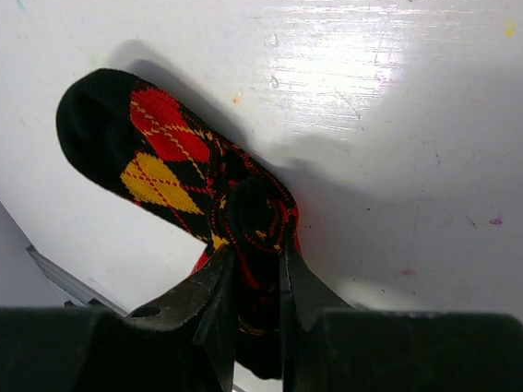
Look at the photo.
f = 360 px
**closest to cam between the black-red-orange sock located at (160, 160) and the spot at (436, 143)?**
the spot at (436, 143)

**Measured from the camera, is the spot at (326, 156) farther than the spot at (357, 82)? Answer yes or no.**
yes

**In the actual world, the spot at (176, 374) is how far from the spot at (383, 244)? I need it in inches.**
3.9 inches

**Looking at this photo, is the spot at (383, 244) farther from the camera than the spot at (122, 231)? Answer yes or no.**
no

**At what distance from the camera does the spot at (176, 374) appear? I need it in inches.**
2.2 inches

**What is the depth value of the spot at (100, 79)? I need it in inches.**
6.2 inches

